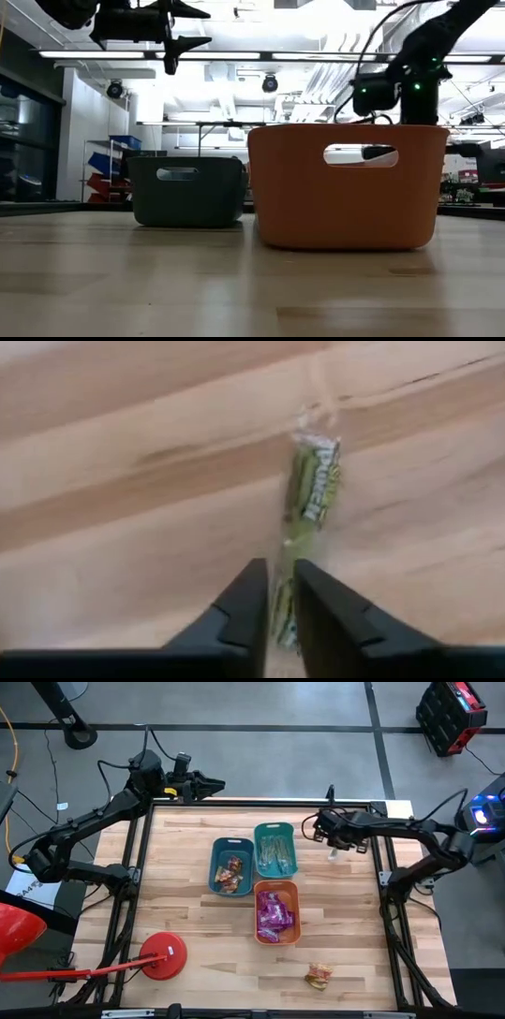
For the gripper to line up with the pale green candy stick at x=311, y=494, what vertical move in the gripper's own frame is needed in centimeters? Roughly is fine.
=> Viewed through the wrist-mounted camera, the pale green candy stick at x=311, y=494 is displaced vertically from the gripper's boresight by 1 cm up.
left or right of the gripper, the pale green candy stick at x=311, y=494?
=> To line up with the pale green candy stick at x=311, y=494, the gripper must shift right.
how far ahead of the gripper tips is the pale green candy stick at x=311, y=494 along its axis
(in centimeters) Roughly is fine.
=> Moving straight along its axis, the tool tip reaches the level of the pale green candy stick at x=311, y=494 after 5 cm.
